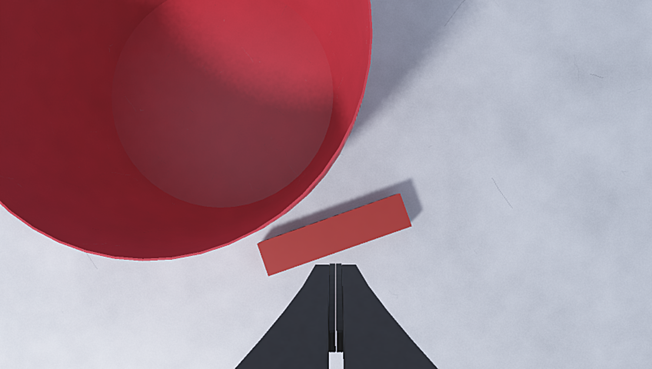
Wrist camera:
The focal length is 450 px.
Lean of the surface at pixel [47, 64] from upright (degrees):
11°
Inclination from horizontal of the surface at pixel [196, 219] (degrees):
75°
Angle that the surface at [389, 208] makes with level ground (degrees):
0°
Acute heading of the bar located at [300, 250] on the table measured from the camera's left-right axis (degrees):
19°
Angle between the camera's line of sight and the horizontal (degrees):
87°
